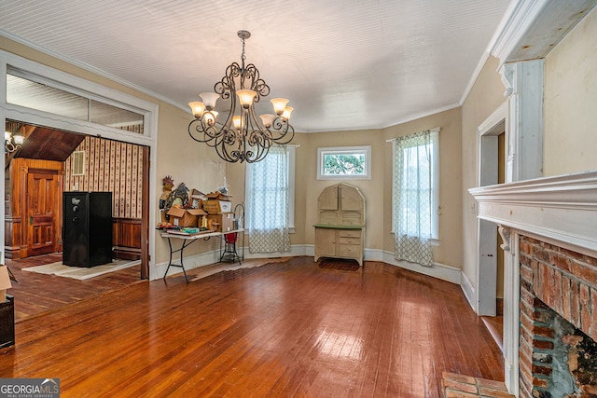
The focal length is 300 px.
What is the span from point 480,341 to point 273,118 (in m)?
2.85

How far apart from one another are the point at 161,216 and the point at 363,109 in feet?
11.9

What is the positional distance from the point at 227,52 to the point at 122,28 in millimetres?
923

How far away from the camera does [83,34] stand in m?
2.77

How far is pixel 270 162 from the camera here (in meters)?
6.14

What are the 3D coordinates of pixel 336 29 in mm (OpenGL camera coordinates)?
(331, 1486, -2602)

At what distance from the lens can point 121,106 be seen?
396cm

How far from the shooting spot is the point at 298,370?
7.25ft

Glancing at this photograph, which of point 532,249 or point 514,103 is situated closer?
point 532,249

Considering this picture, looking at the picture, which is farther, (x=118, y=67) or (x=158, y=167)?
(x=158, y=167)

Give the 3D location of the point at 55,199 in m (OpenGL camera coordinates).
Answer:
(-5.40, -0.02, -6.61)

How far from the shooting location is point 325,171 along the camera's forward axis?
642cm

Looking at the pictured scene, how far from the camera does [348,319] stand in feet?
10.4

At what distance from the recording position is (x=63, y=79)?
322 cm

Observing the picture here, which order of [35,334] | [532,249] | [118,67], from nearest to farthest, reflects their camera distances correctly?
[532,249]
[35,334]
[118,67]

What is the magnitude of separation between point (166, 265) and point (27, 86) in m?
2.83

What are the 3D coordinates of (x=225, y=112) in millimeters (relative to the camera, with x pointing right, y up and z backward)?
(-1251, 1483, -5078)

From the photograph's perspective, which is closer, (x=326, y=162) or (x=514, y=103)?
(x=514, y=103)

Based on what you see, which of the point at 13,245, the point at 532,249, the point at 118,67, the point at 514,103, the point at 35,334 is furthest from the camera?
the point at 13,245

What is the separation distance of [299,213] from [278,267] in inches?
57.7

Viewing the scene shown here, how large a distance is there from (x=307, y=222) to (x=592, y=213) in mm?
5656

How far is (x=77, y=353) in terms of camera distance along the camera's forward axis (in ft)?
7.77

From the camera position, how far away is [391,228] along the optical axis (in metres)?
5.80
